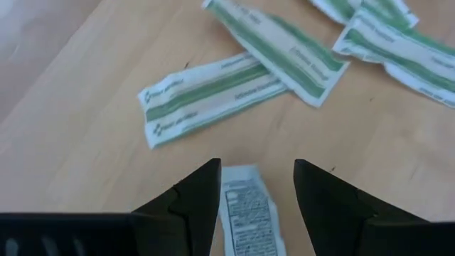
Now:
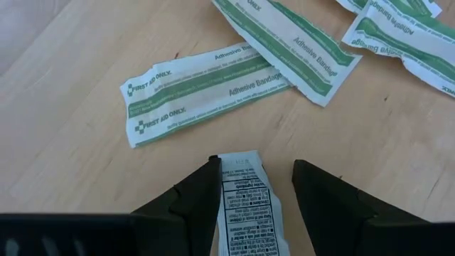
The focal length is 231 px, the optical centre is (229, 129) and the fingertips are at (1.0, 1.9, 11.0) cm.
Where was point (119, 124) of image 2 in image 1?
[139, 127]
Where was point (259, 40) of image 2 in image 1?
[259, 50]
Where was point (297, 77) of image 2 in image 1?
[294, 82]
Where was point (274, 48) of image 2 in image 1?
[273, 56]
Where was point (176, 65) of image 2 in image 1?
[187, 74]
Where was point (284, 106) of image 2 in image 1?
[282, 108]
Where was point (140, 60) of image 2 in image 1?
[154, 70]
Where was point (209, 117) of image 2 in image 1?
[218, 119]
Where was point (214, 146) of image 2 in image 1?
[222, 147]
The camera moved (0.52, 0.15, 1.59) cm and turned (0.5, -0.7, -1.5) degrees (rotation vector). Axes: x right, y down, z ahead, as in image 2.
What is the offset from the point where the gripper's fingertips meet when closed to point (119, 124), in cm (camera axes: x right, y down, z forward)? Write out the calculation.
In image 1: (139, 127)
Lens distortion: small
With the camera's turn undone = (139, 127) rotated by (-0.5, 0.7, 1.5) degrees = (142, 127)
Disparity in x = 142 − 119 = 23 px
Pixels from centre = 142 − 229 = -87 px
Depth = (focal length × move right − pixels from centre × move ahead) / disparity = (231 × 0.52 − (-87) × 1.59) / 23 = (120.12 − (-138.33)) / 23 = 258.45 / 23 = 11.2 cm
Right of the camera = (x − centre x) × depth / focal length = (119 − 229) × 11.2 / 231 = -5.3 cm
Down from the camera = (y − centre y) × depth / focal length = (124 − 129) × 11.2 / 231 = -0.2 cm
Offset = (right, down, depth) − fingertips = (-5.3, -0.2, 11.2) − (1.0, 1.9, 11.0) = (-6.3, -2.1, 0.2) cm
Between the fingers? no
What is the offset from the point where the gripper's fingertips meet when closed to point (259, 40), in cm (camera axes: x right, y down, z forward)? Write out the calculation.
In image 1: (259, 50)
Lens distortion: small
With the camera's turn undone = (259, 50) rotated by (-0.5, 0.7, 1.5) degrees = (264, 53)
Disparity in y = 53 − 40 = 13 px
Pixels from centre = 53 − 129 = -76 px
Depth = (focal length × move down − pixels from centre × move ahead) / disparity = (231 × 0.15 − (-76) × 1.59) / 13 = (34.65 − (-120.84)) / 13 = 155.49 / 13 = 12.0 cm
Right of the camera = (x − centre x) × depth / focal length = (259 − 229) × 12.0 / 231 = 1.6 cm
Down from the camera = (y − centre y) × depth / focal length = (40 − 129) × 12.0 / 231 = -4.6 cm
Offset = (right, down, depth) − fingertips = (1.6, -4.6, 12.0) − (1.0, 1.9, 11.0) = (0.6, -6.5, 1.0) cm
Between the fingers? no
